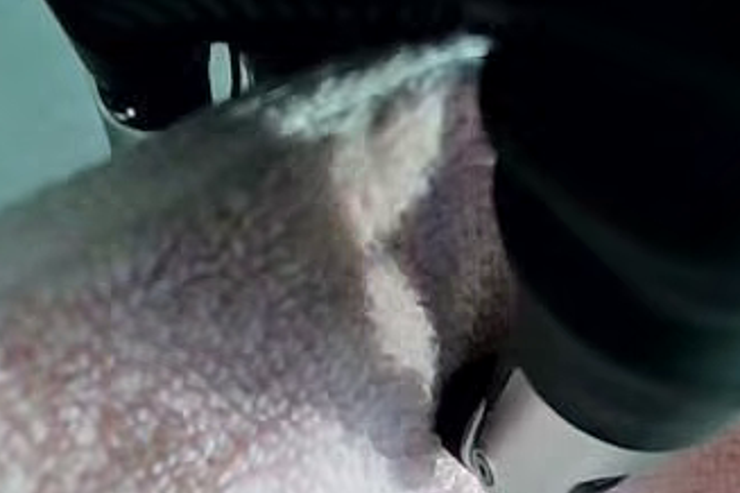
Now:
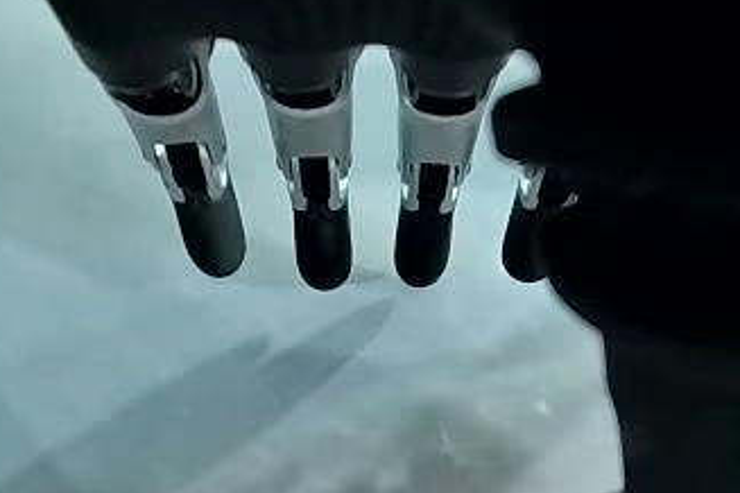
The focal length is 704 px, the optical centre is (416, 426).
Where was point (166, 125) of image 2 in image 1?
moved
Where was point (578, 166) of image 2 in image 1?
on the gripper
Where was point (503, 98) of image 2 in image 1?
on the gripper
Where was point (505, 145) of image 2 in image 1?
on the gripper
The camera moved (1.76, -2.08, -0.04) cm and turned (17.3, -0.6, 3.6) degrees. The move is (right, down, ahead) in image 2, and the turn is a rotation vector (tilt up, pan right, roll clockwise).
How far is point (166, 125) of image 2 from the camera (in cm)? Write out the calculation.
Same point in image 1: it moved, so can't triangulate
Depth ≈ 12.4 cm
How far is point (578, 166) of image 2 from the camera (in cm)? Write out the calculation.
Same point in image 1: it moves with the camera, so can't triangulate
Depth ≈ 6.1 cm
